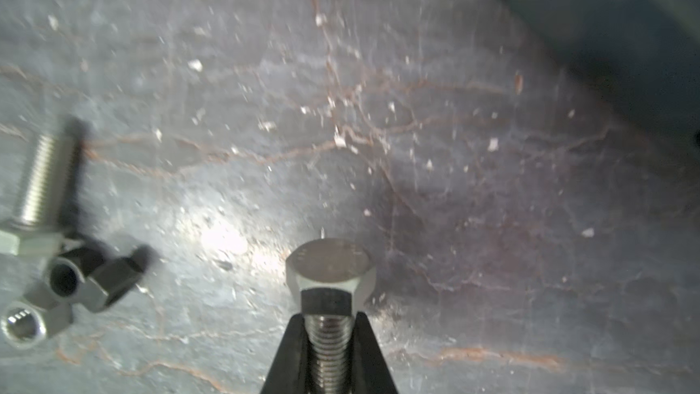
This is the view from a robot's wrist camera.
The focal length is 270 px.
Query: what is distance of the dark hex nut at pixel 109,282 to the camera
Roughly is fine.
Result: 5 in
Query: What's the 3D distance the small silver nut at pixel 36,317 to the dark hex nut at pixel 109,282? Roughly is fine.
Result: 2 in
